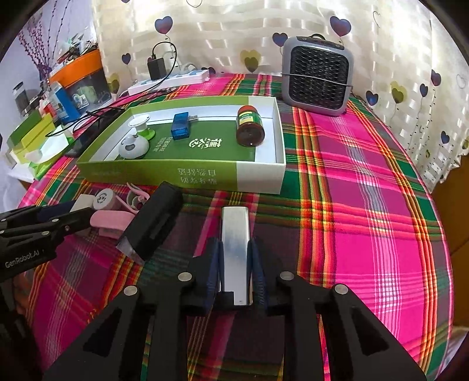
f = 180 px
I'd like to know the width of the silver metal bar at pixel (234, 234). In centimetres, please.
1.6 cm
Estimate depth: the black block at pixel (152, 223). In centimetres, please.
11.7 cm
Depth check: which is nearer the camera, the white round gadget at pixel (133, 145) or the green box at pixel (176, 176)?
the green box
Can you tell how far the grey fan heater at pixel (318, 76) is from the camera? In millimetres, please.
209 mm
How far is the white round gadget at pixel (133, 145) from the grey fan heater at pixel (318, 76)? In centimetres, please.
28.0 cm
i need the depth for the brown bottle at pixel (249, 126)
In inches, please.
7.0 in
